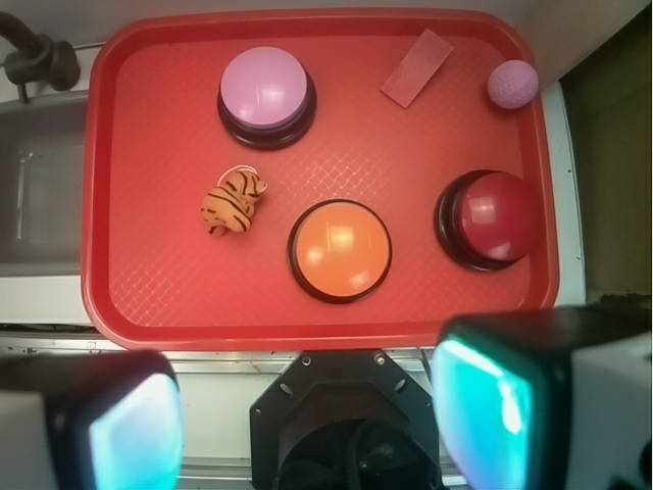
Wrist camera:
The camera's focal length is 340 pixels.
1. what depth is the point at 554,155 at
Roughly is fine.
31cm
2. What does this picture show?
A view from above shows a red tray holding three domed buttons, a striped tiger plush, a small textured ball and a flat rectangular block, with gripper parts at the bottom edge.
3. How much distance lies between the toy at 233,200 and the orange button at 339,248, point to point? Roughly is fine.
9cm
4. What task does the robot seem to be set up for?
Manipulating objects on a tray
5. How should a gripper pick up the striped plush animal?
Close gently around its soft body and lift it straight up.
